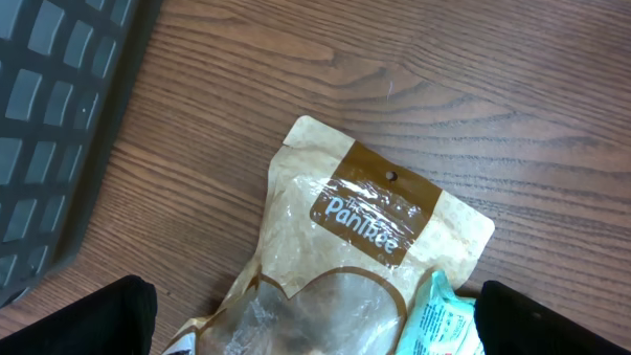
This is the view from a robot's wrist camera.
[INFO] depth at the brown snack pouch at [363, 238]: 22.3 cm
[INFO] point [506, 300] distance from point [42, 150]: 23.9 cm
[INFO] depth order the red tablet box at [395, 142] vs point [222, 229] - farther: Not in view
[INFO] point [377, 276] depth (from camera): 22.4 cm
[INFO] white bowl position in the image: Not in this picture
